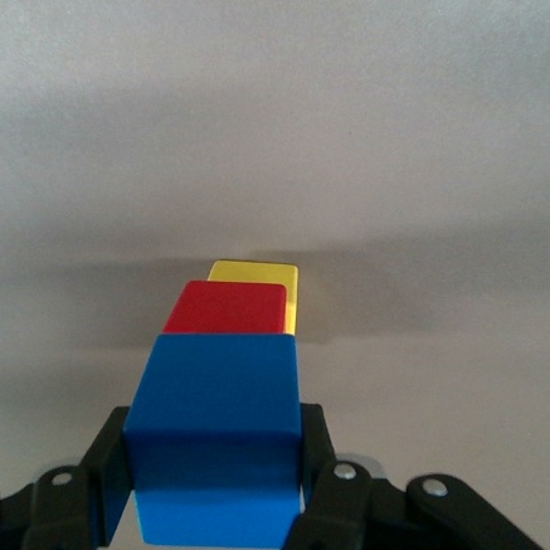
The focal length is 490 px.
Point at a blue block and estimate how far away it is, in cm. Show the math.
Position in the image: (213, 423)
Edges: (125, 440), (300, 440)
Size in the image = 300 - 125 = 175 px
Actual size ~ 4.8 cm
Distance = focal length * actual size / size in the image = 490 * 4.8 / 175 = 13.4 cm
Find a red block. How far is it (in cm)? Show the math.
Position in the image: (210, 307)
Edges: (175, 307), (285, 307)
Size in the image = 285 - 175 = 110 px
Actual size ~ 4.8 cm
Distance = focal length * actual size / size in the image = 490 * 4.8 / 110 = 21.4 cm
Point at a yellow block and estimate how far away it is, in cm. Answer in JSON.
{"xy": [224, 269], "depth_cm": 27.7}
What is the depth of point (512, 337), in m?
0.290
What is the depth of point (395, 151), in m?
0.257
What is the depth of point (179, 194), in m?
0.279
